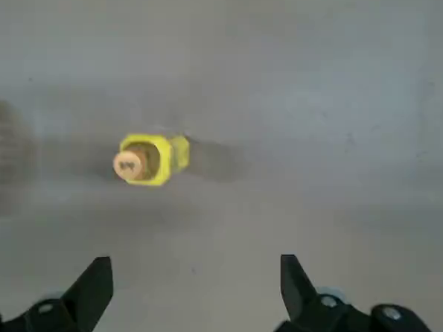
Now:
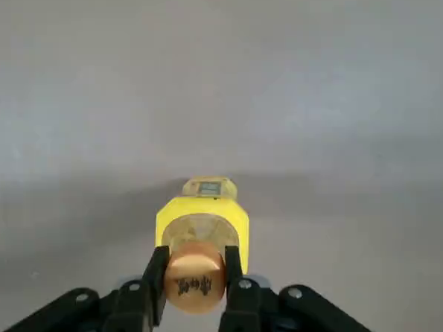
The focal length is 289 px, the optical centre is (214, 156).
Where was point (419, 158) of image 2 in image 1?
[385, 140]
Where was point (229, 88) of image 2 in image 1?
[230, 67]
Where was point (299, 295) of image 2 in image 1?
on the gripper
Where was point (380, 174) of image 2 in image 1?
[350, 150]
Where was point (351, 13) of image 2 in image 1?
[339, 12]
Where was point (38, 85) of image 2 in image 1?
[81, 52]
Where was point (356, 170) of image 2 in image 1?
[329, 145]
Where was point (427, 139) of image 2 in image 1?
[394, 125]
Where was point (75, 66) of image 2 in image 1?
[110, 40]
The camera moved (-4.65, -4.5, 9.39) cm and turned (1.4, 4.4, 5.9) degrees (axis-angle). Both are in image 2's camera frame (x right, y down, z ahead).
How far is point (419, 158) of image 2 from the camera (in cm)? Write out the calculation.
Same point in image 1: (385, 140)
Lens distortion: small
Corrected for the turn = (385, 140) rotated by (-1.4, -4.4, -5.9) degrees = (354, 132)
Disparity in x = 354 − 419 = -65 px
Pixels from centre = 354 − 214 = 140 px
Depth = (focal length × move right − pixels from centre × move ahead) ÷ disparity = (289 × (-4.65) − 140 × 9.39) ÷ (-65) = (-1343.85 − 1314.6) ÷ (-65) = -2658.45 ÷ (-65) = 40.9 cm
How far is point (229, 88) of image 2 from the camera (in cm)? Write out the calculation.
Same point in image 1: (230, 67)
Lens distortion: small
Corrected for the turn = (230, 67) rotated by (-1.4, -4.4, -5.9) degrees = (199, 75)
Disparity in x = 199 − 229 = -30 px
Pixels from centre = 199 − 214 = -15 px
Depth = (focal length × move right − pixels from centre × move ahead) ÷ disparity = (289 × (-4.65) − (-15) × 9.39) ÷ (-30) = (-1343.85 − (-140.85)) ÷ (-30) = -1203 ÷ (-30) = 40.1 cm
